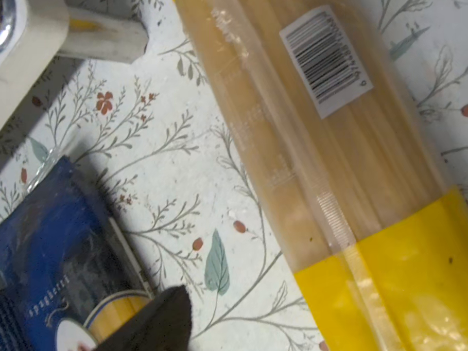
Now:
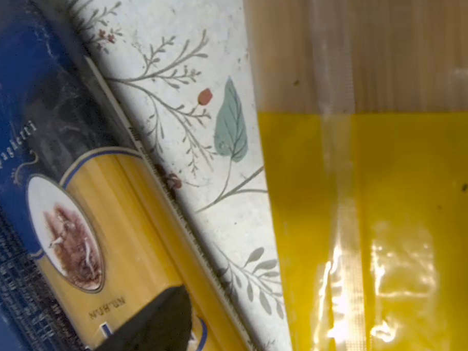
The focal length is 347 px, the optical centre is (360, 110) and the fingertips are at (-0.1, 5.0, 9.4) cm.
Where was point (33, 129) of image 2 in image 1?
[67, 281]
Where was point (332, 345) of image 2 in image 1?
out of view
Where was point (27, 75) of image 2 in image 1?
[66, 240]
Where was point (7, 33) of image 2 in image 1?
[53, 208]
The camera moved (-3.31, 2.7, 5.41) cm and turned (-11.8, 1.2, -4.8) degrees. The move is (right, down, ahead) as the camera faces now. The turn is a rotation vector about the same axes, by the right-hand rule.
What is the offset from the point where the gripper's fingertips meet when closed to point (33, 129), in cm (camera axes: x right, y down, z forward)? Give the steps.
In image 1: (67, 281)
Lens distortion: small, but non-square pixels can throw off triangulation
Estimated depth: about 14.6 cm
Right of the camera = (x - centre x) * depth / focal length = (33 - 360) * 14.6 / 347 = -13.8 cm
Down from the camera = (y - centre y) * depth / focal length = (129 - 110) * 14.6 / 347 = 0.8 cm
Offset = (right, down, depth) - fingertips = (-13.8, 0.8, 14.6) - (-0.1, 5.0, 9.4) = (-13.7, -4.2, 5.2) cm
Is that point where the fingertips would close? no
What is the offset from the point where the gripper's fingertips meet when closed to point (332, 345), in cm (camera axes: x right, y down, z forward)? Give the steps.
In image 1: out of view, so can't triangulate
Estimated depth: about 11.1 cm
Right of the camera: about -0.9 cm
Down from the camera: about 7.1 cm
Offset = (right, down, depth) - fingertips = (-0.9, 7.1, 11.1) - (-0.1, 5.0, 9.4) = (-0.8, 2.1, 1.7) cm
Is that point where the fingertips would close? no
